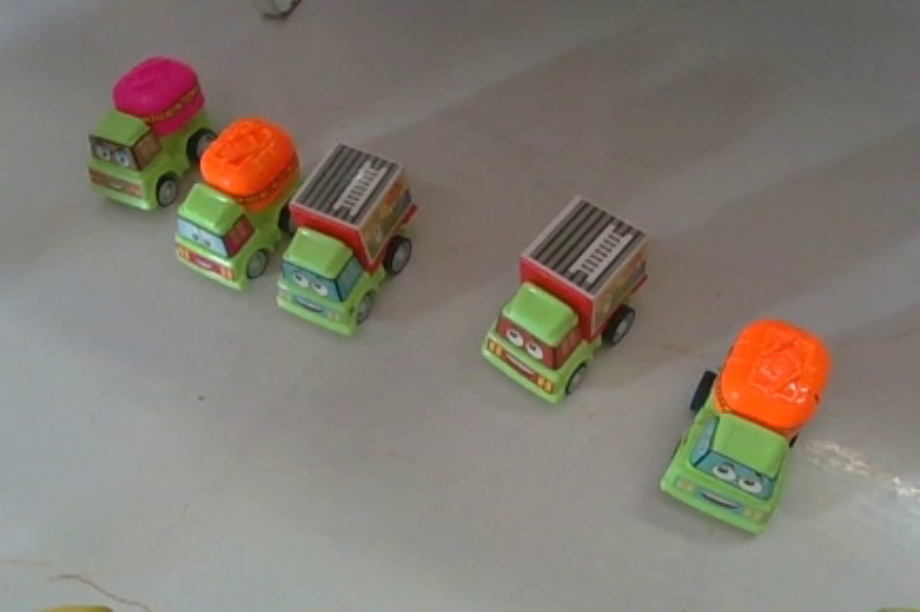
the orange-topped toy near (731, 459) / the truck near (581, 269) distance - 0.066 metres
the truck near (581, 269) major axis length - 0.057 metres
the truck near (581, 269) z distance from camera - 0.232 metres
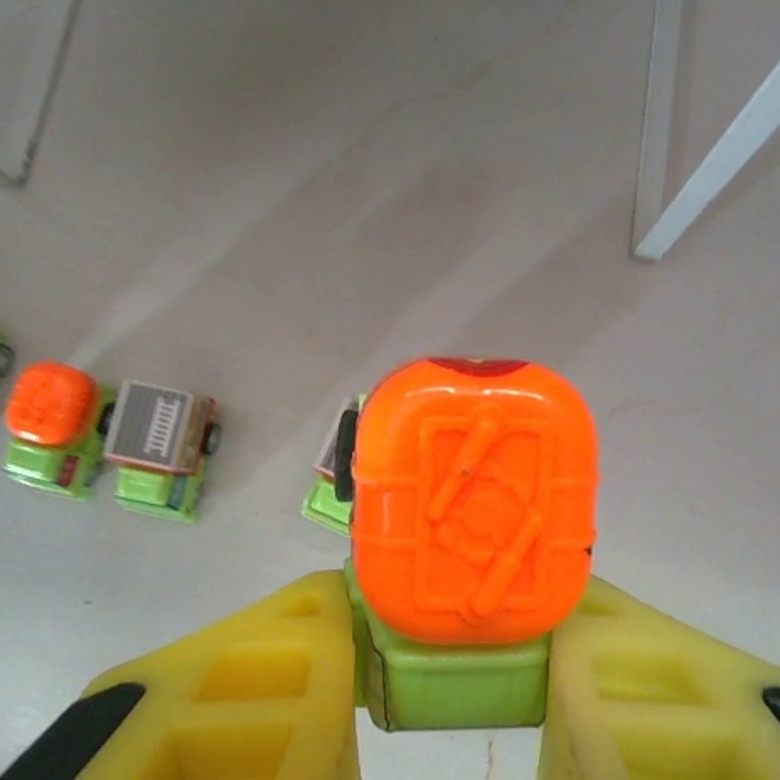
the orange-topped toy near (474, 460) z distance from camera - 0.063 metres
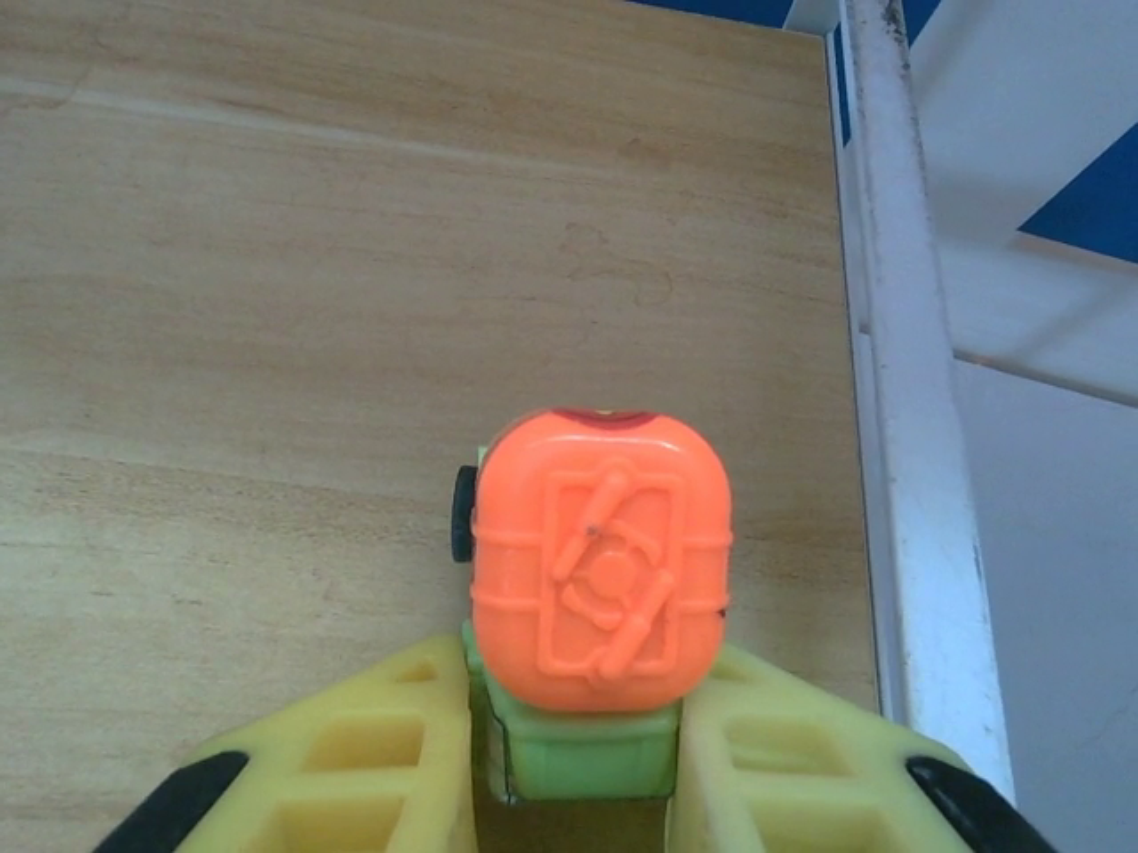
the orange-topped toy near (601, 510) z distance from camera - 0.063 metres
